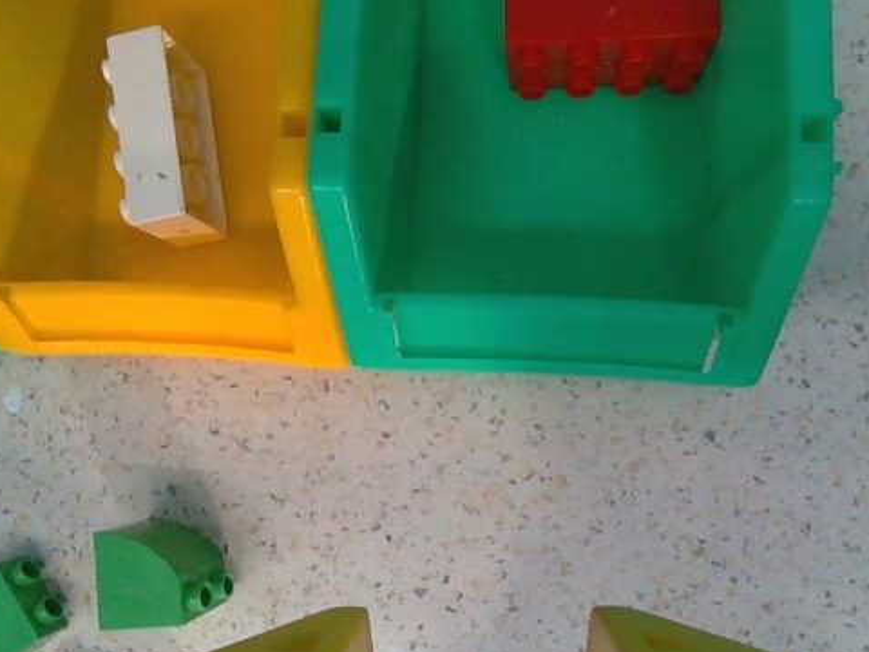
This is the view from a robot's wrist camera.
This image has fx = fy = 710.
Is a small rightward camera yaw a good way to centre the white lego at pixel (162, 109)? No.
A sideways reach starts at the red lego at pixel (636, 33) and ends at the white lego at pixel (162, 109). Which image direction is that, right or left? Left.
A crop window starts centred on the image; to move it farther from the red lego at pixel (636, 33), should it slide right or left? Left.
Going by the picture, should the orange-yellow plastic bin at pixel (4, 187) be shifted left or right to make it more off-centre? Left.
